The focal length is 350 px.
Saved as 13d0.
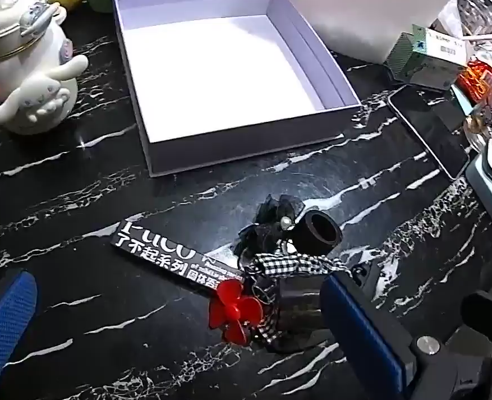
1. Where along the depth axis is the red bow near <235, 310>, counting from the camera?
Roughly 264 mm from the viewpoint.
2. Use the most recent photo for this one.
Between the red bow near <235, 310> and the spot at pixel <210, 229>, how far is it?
Best guess: 84 mm.
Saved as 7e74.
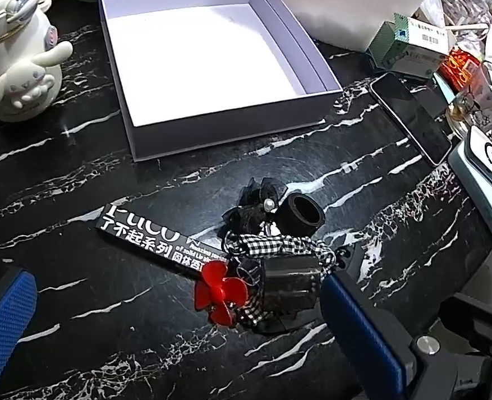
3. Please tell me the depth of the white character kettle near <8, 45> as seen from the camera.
I'd say 210 mm.
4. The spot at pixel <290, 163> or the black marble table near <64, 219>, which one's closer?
The black marble table near <64, 219> is closer.
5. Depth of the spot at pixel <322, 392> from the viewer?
I'd estimate 284 mm.
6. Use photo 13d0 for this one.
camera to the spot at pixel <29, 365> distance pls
It's 230 mm away.
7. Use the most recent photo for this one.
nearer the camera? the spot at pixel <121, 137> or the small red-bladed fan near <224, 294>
The closer one is the small red-bladed fan near <224, 294>.
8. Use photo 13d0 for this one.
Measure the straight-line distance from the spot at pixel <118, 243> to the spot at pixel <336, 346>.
Best guess: 220 mm.
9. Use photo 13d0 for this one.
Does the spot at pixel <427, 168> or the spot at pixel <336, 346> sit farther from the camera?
The more distant is the spot at pixel <427, 168>.
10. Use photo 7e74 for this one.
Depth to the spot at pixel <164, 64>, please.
The spot at pixel <164, 64> sits about 371 mm away.
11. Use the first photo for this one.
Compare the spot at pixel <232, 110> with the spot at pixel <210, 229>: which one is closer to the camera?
The spot at pixel <210, 229> is nearer the lens.
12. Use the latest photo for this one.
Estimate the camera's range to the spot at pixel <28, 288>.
Looks like 94 mm.
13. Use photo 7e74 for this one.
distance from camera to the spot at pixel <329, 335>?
Approximately 307 mm.
